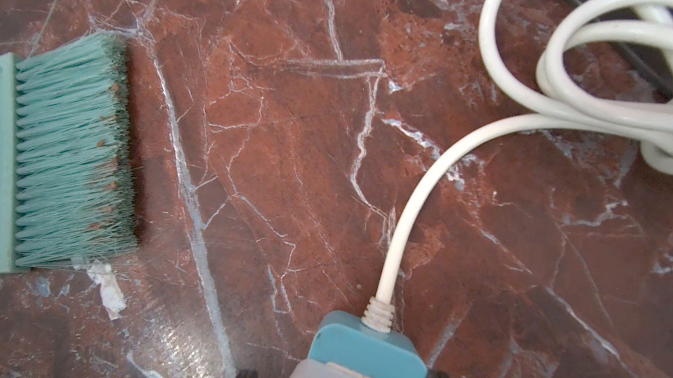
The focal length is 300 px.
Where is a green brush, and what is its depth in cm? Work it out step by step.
Pixel: (30, 194)
Endpoints: (21, 60), (33, 266)
Apparent span = sqrt((33 - 21)^2 + (266 - 60)^2) = 206 px
Physical span: about 11.4 cm
Depth = focal length * physical span / apparent span = 300 * 11.4 / 206 = 16.6 cm
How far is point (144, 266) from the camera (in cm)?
16.1
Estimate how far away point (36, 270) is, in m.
0.164
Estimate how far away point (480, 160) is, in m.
0.159
